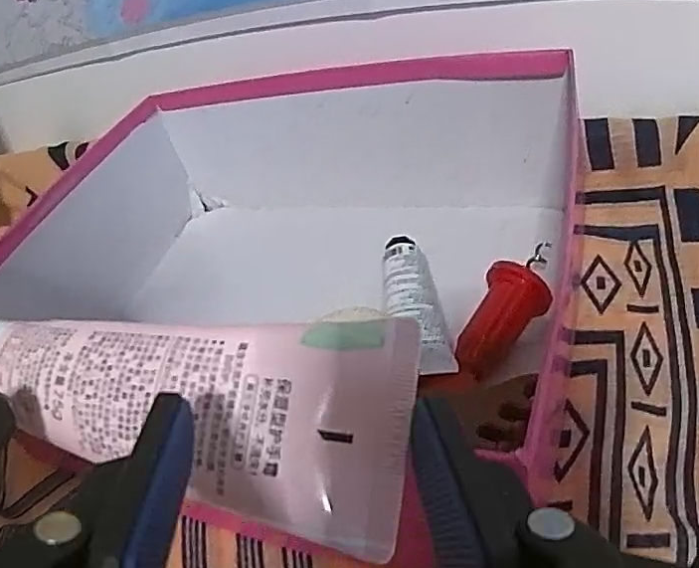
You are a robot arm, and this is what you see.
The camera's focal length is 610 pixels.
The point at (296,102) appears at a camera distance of 37.5 cm.
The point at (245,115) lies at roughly 39.7 cm from the camera.
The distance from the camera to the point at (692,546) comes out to 19.3 cm.
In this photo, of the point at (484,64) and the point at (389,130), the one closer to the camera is the point at (484,64).
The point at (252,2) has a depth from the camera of 39.3 cm.
